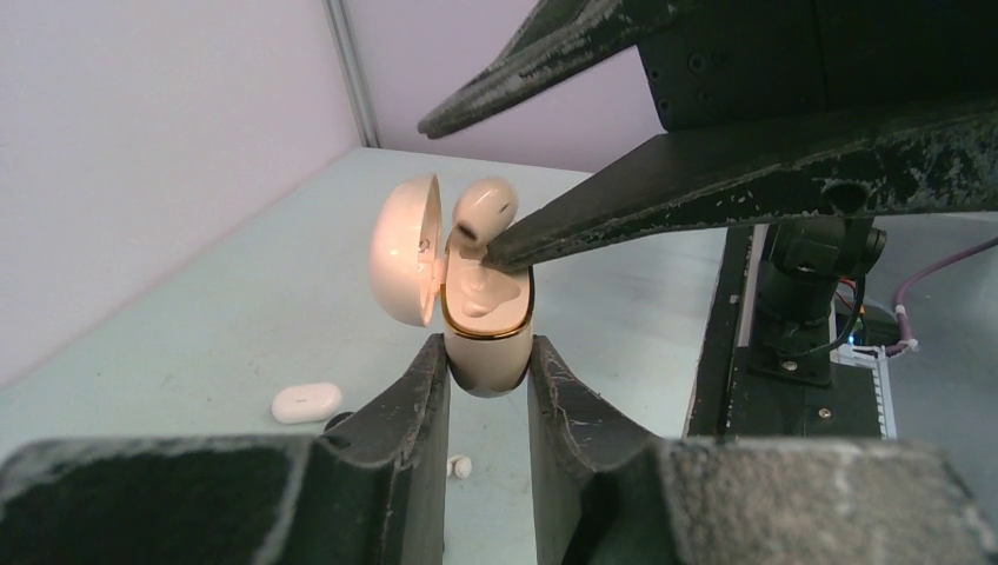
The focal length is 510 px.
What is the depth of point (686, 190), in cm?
11.2
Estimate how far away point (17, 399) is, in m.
0.554
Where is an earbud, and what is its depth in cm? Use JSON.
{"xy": [486, 203], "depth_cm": 13.2}
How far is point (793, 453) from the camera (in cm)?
3.4
